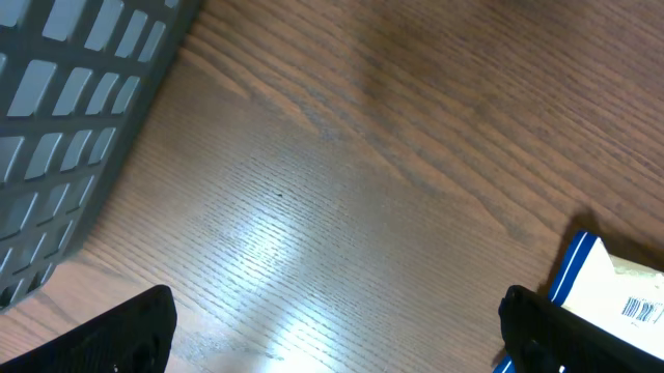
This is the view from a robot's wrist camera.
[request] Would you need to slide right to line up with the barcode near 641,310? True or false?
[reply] True
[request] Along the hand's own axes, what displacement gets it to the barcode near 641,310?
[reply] Right 238 millimetres, down 127 millimetres, forward 120 millimetres
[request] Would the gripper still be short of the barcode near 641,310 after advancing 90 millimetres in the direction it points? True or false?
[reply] True
